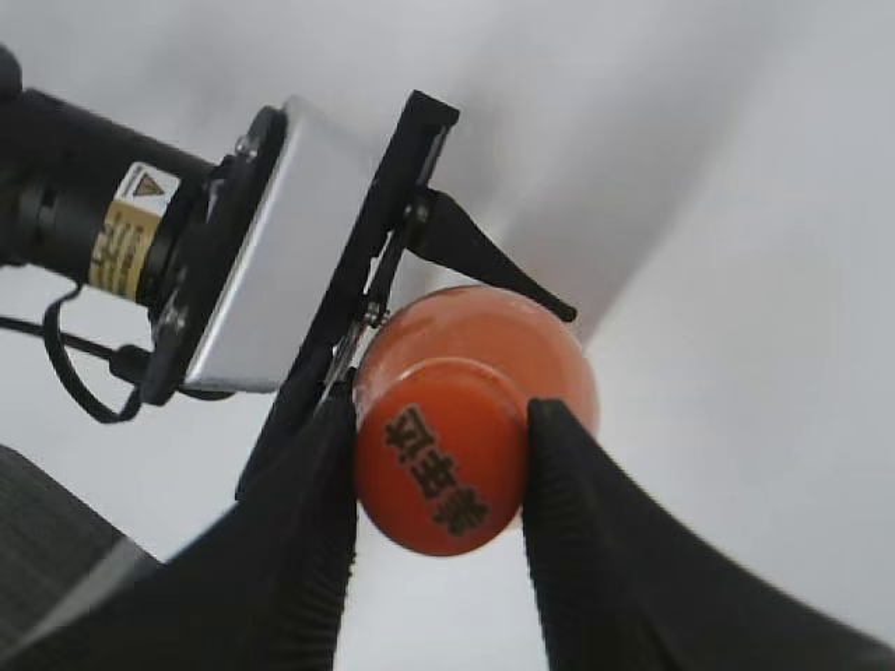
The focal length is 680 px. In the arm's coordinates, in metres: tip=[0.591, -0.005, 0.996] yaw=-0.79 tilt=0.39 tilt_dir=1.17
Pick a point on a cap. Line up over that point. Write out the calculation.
Cap: pixel (441, 474)
Going straight down, the gripper lands at: (443, 453)
Gap right in the image ≈ 0.001 m
Gap up in the image ≈ 0.001 m
Image right, in the arm's axes = (cos(yaw), sin(yaw)) = (cos(-0.79), sin(-0.79)) = (0.704, -0.710)
Image up, in the arm's axes = (-sin(yaw), cos(yaw)) = (0.710, 0.704)
Move = gap right * image right + gap up * image up = 0.001 * (0.704, -0.710) + 0.001 * (0.710, 0.704) = (0.001, 0.000) m
New position = tip + move = (0.591, -0.005) + (0.001, 0.000) = (0.592, -0.005) m
Length of the move = sqrt(0.001^2 + 0.000^2) = 0.001 m
Lined up already (within 0.02 m)? 0.001 < 0.02, so yes
